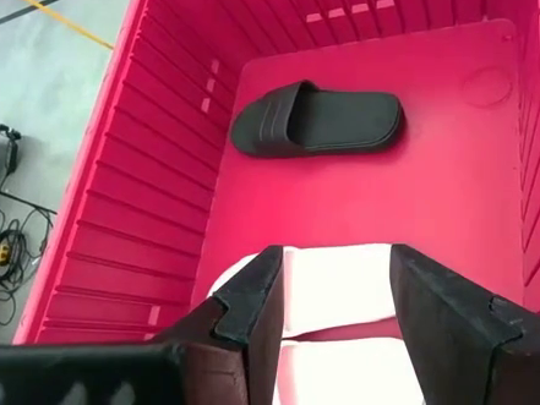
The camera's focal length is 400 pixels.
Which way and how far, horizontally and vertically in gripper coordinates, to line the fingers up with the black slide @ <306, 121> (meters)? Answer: Left 0.004 m, down 0.038 m.
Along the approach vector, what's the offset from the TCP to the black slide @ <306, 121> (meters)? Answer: Approx. 0.416 m.
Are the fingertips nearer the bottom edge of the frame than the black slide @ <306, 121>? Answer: Yes.
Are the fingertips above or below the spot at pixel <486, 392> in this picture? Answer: Above.
